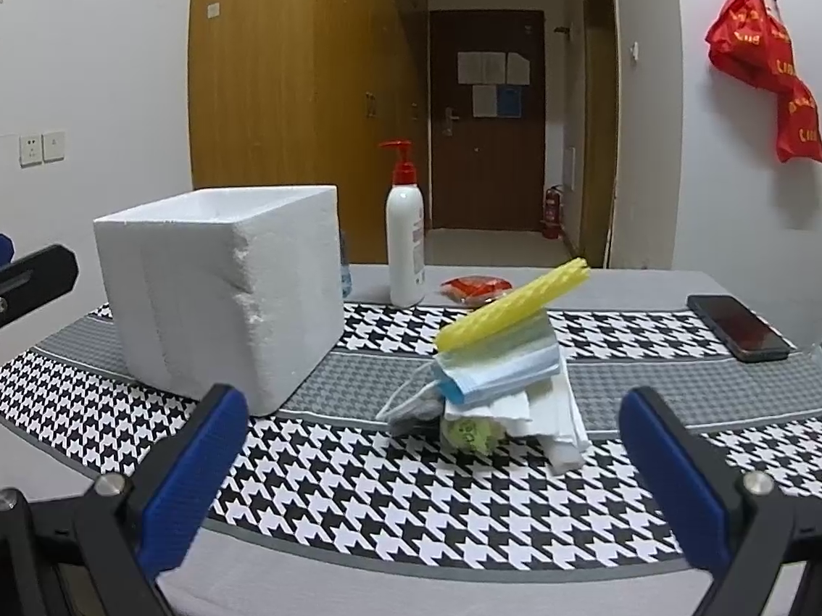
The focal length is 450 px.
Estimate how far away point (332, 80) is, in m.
1.66
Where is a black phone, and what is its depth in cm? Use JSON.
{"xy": [744, 334], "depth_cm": 40.5}
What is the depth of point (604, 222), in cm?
282.3
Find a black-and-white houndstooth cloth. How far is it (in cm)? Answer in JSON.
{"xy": [365, 494], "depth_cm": 25.3}
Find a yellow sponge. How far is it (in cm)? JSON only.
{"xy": [518, 304], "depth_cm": 29.3}
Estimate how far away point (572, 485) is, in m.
0.25
